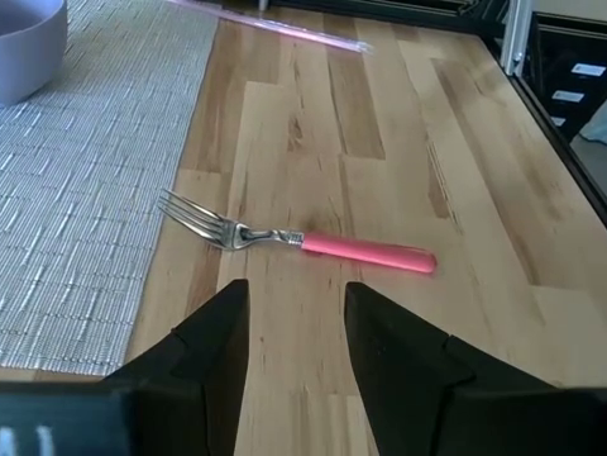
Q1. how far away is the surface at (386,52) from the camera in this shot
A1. 20.6 inches

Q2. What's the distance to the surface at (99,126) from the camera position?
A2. 13.2 inches

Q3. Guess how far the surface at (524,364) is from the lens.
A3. 10.3 inches

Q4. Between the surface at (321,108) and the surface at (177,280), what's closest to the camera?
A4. The surface at (177,280)

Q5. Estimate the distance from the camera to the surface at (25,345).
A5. 8.2 inches

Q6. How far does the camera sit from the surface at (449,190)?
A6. 14.3 inches

